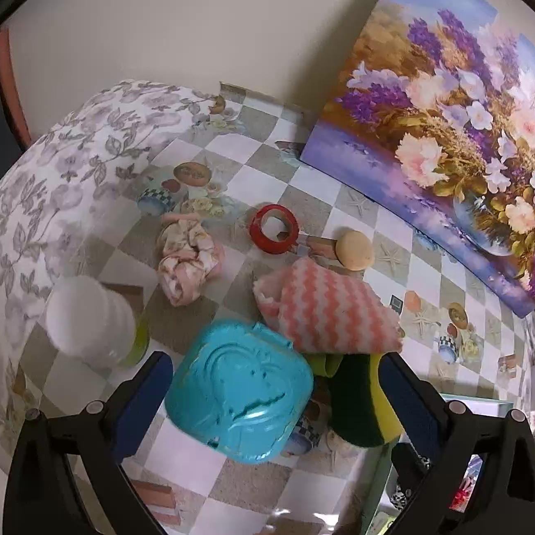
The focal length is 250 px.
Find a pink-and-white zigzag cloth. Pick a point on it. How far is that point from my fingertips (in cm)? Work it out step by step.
Where the fingertips would meet: pixel (273, 348), depth: about 13.1 cm
Pink-and-white zigzag cloth: pixel (326, 311), depth: about 18.7 cm
Ahead = object depth - fingertip depth = 18.7 - 13.1 = 5.6 cm
Right of the fingertips: about 4.0 cm
Down from the fingertips: about -1.3 cm
Distance = sqrt(ahead^2 + right^2 + down^2) = sqrt(5.6^2 + 4.0^2 + (-1.3)^2) = 7.0 cm
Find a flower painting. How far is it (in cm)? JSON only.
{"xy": [447, 119], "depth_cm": 21.8}
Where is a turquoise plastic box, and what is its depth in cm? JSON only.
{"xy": [239, 392], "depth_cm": 13.8}
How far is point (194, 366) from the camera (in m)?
0.140
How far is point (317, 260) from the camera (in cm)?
28.7
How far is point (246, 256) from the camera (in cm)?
26.9
